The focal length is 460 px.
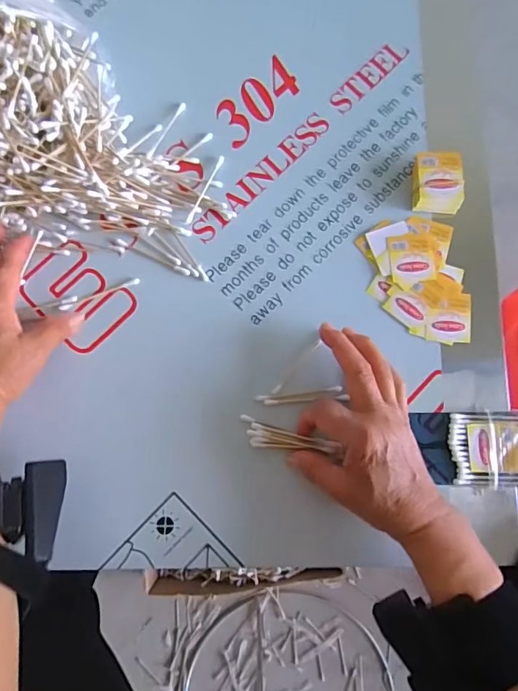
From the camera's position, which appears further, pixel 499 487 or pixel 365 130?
pixel 365 130

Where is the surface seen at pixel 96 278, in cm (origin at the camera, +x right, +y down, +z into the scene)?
(-14.5, -6.0, 41.0)

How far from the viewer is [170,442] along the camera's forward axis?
0.410 meters

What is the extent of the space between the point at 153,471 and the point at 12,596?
5.35 inches

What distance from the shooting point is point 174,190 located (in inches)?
16.58

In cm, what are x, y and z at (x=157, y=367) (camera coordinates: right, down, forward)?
(-9.1, 1.9, 41.6)

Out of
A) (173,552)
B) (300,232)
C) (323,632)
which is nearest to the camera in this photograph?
(173,552)

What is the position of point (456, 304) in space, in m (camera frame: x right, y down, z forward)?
(0.176, -0.036, 0.406)

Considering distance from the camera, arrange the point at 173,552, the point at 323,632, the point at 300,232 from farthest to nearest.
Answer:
the point at 323,632 > the point at 300,232 > the point at 173,552

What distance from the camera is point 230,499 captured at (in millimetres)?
405

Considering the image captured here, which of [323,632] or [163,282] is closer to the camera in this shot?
[163,282]

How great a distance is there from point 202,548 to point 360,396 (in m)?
0.179

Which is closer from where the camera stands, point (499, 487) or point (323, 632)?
point (499, 487)

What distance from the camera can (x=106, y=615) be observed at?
2.537 ft

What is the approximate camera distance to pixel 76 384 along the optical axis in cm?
40.2

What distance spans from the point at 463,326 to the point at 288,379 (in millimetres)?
161

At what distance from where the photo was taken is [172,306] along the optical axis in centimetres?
41.3

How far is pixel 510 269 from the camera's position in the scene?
2.973 ft

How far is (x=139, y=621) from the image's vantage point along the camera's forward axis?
2.582 ft

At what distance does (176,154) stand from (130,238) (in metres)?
0.091

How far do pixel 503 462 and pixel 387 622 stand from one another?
0.157 metres

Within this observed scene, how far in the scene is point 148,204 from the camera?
411 mm

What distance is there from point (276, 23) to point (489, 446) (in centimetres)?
44.3
